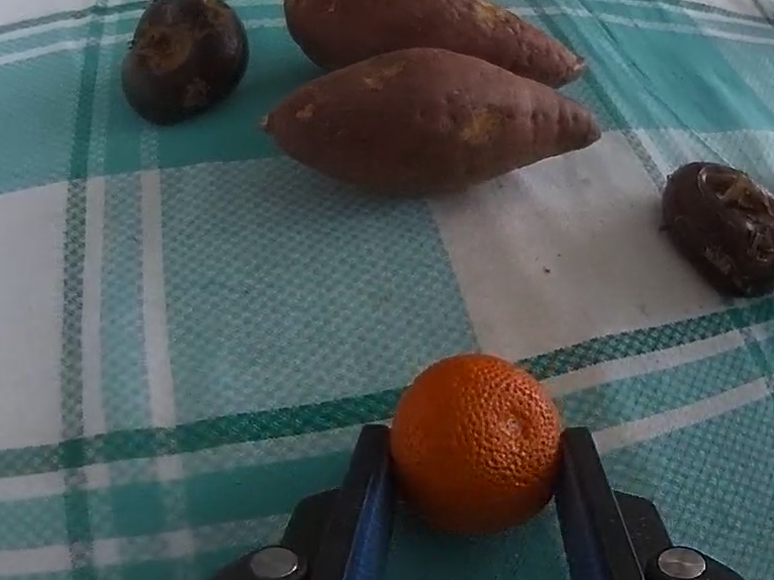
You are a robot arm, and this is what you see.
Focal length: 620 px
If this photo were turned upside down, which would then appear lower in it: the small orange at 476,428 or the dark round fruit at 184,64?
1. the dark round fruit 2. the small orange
1.
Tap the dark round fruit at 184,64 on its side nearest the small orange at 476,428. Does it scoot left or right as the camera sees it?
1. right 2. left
2.
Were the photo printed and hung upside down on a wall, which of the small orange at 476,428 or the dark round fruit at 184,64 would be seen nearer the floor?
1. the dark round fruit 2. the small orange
1.
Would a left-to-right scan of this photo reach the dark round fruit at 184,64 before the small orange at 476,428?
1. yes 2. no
1.
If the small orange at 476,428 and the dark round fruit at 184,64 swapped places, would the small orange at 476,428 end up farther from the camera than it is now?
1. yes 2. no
1.
